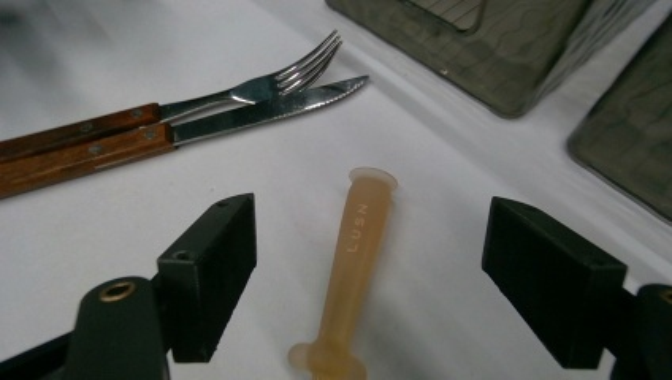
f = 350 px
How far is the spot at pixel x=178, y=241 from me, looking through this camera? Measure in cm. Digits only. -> 7.0
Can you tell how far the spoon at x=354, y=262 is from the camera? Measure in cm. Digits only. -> 12.8
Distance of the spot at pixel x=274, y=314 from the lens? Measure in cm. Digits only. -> 13.3
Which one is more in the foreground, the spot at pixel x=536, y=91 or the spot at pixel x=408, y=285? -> spot at pixel x=408, y=285
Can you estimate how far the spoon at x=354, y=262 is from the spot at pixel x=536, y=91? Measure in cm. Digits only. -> 11.4
